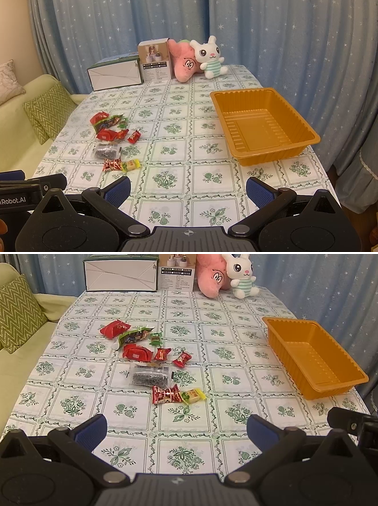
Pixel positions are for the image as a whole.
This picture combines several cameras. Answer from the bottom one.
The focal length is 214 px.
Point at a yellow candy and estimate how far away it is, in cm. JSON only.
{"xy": [194, 396], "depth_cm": 38.0}
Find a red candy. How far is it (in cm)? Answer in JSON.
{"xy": [165, 394], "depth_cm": 37.6}
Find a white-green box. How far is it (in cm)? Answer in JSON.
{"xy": [121, 272], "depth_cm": 69.3}
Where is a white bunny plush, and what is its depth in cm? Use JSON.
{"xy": [243, 275], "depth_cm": 70.8}
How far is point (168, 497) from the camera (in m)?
0.052
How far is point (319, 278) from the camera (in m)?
0.845
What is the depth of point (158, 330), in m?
0.555
